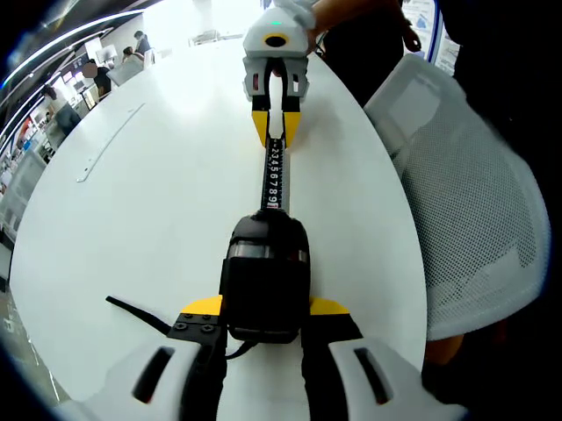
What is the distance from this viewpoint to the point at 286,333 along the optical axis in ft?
0.261

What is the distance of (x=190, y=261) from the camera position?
0.549 feet

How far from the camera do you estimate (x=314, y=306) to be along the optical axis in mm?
89

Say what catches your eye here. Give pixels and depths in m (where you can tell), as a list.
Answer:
- case (264, 272): 0.078 m
- grey mesh chair (464, 219)

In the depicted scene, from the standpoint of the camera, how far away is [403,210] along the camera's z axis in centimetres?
20.2

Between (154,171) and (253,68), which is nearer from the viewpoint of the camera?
(253,68)

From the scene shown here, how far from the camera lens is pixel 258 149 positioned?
247 mm

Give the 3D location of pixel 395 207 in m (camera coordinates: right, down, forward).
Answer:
(0.157, -0.008, 0.203)

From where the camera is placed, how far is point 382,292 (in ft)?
0.500

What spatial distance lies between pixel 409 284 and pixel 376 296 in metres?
0.049

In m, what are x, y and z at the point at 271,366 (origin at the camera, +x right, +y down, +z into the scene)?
(-0.002, 0.132, 0.120)

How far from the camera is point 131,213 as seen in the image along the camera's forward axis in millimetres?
193

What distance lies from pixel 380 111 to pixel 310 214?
0.320 m

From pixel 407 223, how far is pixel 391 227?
32mm

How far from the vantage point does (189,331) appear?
0.066 m

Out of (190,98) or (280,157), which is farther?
(190,98)

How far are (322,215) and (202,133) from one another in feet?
0.747

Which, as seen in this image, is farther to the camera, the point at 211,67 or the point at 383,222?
the point at 211,67
